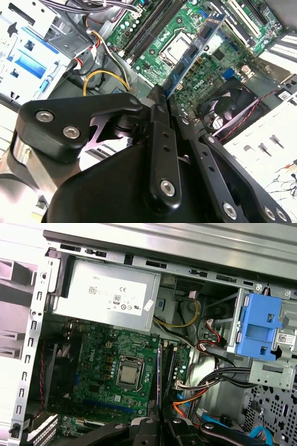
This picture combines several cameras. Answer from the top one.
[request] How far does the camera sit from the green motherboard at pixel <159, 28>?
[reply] Somewhere near 33.6 centimetres.
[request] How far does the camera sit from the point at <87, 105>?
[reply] Somewhere near 9.3 centimetres.
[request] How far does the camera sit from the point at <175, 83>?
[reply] Somewhere near 15.8 centimetres.
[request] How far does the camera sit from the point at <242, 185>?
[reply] Somewhere near 9.2 centimetres.
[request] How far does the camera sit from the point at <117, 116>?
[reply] Somewhere near 11.1 centimetres.
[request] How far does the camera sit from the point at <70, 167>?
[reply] Somewhere near 7.3 centimetres.
